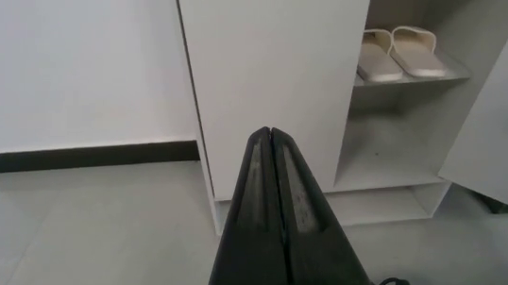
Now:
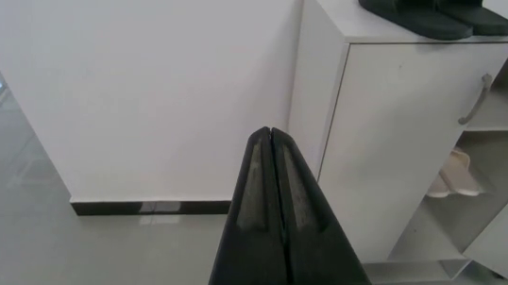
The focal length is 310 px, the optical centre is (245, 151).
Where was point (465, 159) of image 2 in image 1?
[430, 41]
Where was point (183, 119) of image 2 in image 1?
[66, 27]
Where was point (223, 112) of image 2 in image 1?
[111, 13]
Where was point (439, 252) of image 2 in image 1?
[407, 175]
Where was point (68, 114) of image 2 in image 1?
out of view
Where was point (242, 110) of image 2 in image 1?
[134, 8]
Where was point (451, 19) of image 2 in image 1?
out of view
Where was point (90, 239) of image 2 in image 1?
out of view
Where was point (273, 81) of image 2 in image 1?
out of view
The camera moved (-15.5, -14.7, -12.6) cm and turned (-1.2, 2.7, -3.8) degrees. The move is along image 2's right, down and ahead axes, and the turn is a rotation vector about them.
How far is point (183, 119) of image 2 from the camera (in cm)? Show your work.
In image 1: (66, 27)
Lens distortion: small
Without the rotation = (66, 27) rotated by (1.2, -2.7, 3.8) degrees = (53, 3)
Shift in x = 53 - 183 = -130 px
Pixels from centre = 53 - 245 = -192 px
Depth = (focal length * move right - pixels from centre * move ahead) / shift = (310 * (-15.5) - (-192) * (-12.6)) / (-130) = (-4805 - 2419.2) / (-130) = -7224.2 / (-130) = 55.6 cm
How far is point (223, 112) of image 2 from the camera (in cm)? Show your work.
In image 1: (111, 13)
Lens distortion: small
Without the rotation = (111, 13) rotated by (1.2, -2.7, 3.8) degrees = (102, -7)
Shift in x = 102 - 223 = -121 px
Pixels from centre = 102 - 245 = -143 px
Depth = (focal length * move right - pixels from centre * move ahead) / shift = (310 * (-15.5) - (-143) * (-12.6)) / (-121) = (-4805 - 1801.8) / (-121) = -6606.8 / (-121) = 54.6 cm
